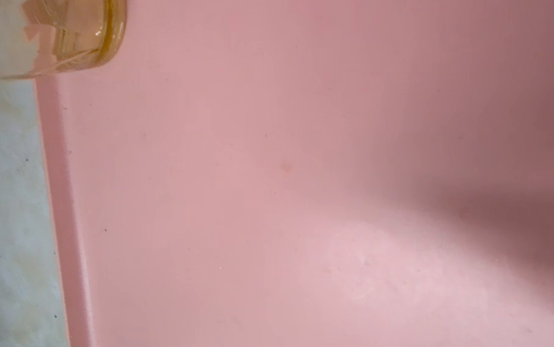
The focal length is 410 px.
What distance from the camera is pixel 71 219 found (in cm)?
25.7

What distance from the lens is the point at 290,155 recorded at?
157 mm

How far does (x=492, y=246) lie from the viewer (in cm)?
11.9

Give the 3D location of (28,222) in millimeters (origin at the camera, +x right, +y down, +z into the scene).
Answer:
(-167, 31, 304)

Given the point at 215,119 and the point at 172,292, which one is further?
the point at 172,292

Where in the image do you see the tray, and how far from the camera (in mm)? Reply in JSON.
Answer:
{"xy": [389, 136], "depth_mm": 131}

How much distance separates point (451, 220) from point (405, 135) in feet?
0.096

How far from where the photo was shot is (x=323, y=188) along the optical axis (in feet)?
0.494

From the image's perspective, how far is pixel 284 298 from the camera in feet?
0.567

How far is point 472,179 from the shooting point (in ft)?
0.388

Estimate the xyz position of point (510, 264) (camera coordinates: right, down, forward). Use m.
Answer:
(0.070, 0.026, 0.116)

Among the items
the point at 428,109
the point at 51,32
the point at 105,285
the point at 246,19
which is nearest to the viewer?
the point at 428,109

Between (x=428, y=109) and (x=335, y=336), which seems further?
(x=335, y=336)

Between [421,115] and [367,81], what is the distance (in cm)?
2.1

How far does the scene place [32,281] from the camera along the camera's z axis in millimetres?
319

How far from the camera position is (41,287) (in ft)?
1.029

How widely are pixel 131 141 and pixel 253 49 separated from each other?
0.088 m

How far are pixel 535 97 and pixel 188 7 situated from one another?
134mm
